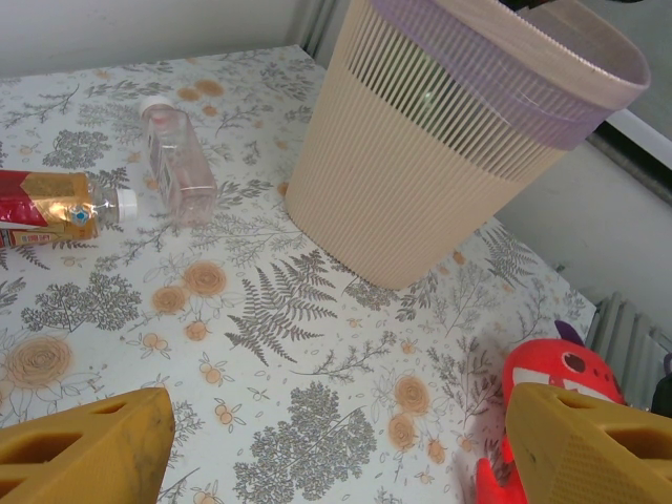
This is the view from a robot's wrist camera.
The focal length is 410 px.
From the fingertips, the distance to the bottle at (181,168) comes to 352 mm.
